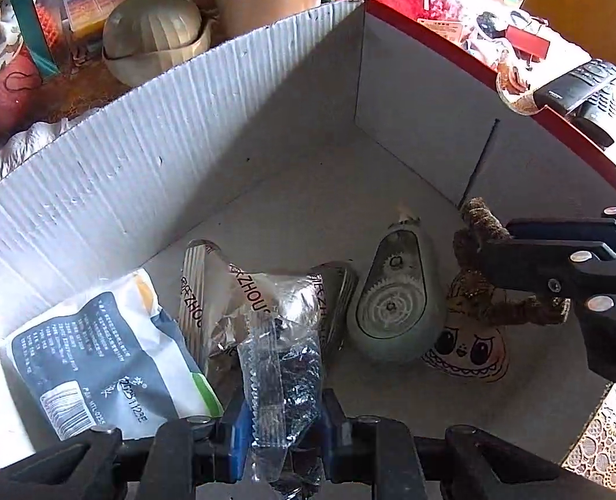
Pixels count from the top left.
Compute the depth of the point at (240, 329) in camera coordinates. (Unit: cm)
18.1
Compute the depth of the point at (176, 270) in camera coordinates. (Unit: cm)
24.7
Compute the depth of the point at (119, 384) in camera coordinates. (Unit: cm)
15.4
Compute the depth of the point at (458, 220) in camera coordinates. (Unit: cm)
27.0
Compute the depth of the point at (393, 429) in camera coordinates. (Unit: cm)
9.4
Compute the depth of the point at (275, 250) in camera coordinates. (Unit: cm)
25.5
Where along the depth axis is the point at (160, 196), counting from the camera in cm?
22.2
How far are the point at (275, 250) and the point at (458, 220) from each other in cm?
12.0
